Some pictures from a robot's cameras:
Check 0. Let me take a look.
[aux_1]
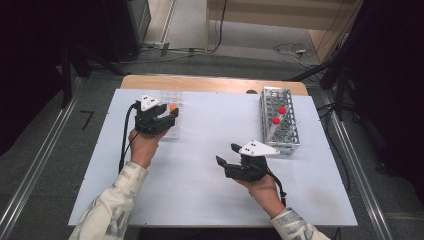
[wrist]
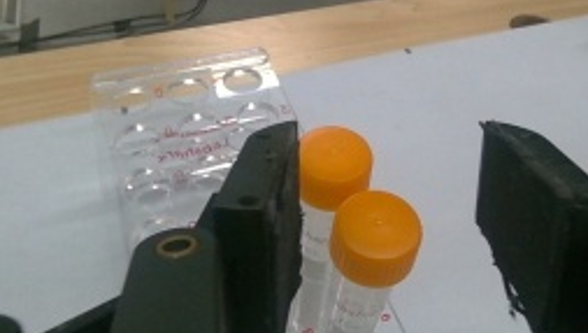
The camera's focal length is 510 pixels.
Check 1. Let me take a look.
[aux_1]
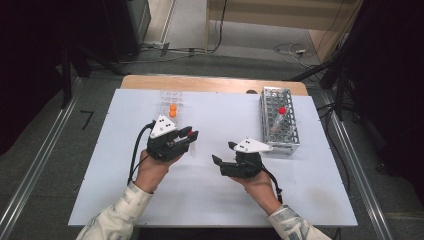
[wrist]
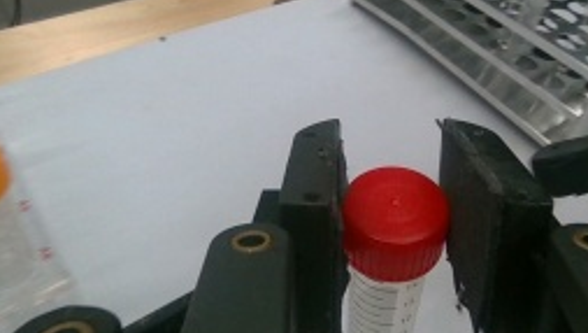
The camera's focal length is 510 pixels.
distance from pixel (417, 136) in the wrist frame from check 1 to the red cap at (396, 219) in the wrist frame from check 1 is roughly 10 inches
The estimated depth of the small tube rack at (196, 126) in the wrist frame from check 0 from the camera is 8 inches.
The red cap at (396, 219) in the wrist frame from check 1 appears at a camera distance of 4 inches.
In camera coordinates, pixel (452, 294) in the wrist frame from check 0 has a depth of 9 inches.
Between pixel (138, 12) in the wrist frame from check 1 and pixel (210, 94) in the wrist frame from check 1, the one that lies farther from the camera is pixel (138, 12) in the wrist frame from check 1.
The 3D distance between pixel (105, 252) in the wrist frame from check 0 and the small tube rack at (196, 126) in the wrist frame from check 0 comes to 3 inches.
